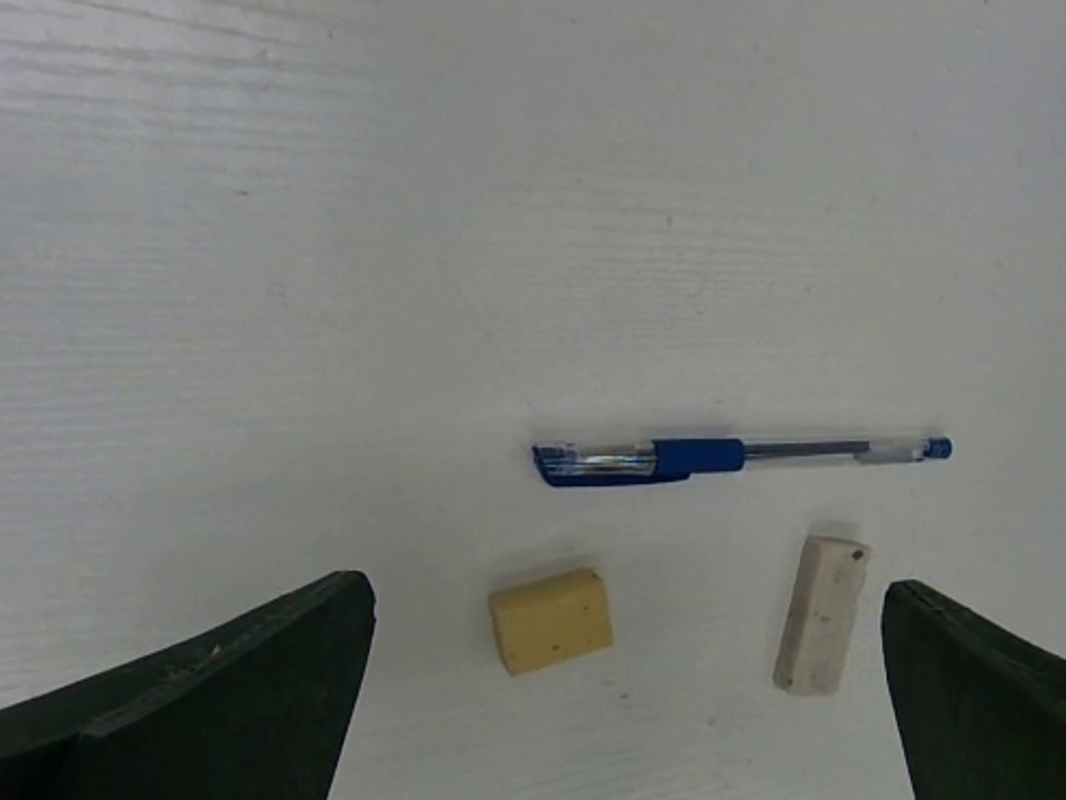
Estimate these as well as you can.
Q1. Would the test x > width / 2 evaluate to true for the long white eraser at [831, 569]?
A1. yes

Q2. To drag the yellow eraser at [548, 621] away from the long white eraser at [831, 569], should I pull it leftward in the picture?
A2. yes

